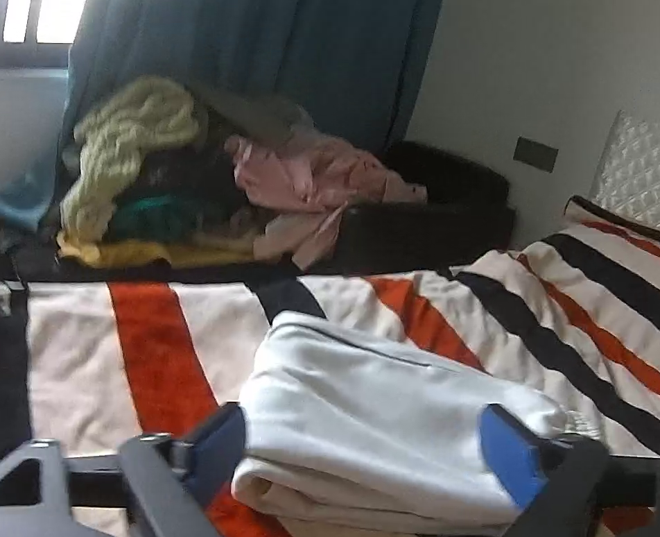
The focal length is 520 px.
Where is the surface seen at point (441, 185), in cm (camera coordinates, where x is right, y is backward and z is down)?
(42.1, -191.5, -31.5)

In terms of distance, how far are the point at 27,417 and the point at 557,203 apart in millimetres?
1632

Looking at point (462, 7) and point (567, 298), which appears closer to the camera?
point (567, 298)

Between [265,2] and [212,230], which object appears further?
[265,2]

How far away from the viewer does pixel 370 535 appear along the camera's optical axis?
1.335 feet

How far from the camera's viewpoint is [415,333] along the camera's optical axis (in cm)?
76.7

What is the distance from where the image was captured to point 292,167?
149.4cm

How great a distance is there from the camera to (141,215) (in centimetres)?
126.8

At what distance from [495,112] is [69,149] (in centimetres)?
149.5

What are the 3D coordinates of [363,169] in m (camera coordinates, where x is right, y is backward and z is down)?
(0.103, -1.596, -0.308)

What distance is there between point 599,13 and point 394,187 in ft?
3.069

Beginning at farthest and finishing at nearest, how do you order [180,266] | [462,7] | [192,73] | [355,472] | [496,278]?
1. [462,7]
2. [192,73]
3. [180,266]
4. [496,278]
5. [355,472]

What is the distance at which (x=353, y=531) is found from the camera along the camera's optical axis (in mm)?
410

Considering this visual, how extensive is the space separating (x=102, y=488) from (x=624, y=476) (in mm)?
98

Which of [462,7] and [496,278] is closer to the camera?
[496,278]

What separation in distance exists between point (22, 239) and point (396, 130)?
1.579 metres

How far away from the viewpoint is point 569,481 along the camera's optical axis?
79mm

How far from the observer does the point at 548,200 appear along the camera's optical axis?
5.430 ft

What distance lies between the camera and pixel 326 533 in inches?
15.96

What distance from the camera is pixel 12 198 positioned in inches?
52.74

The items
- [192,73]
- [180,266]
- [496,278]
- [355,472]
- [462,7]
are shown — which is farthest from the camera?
[462,7]

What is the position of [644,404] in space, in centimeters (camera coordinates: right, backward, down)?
(49.5, -69.1, 21.5)

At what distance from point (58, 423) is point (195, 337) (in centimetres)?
22.3
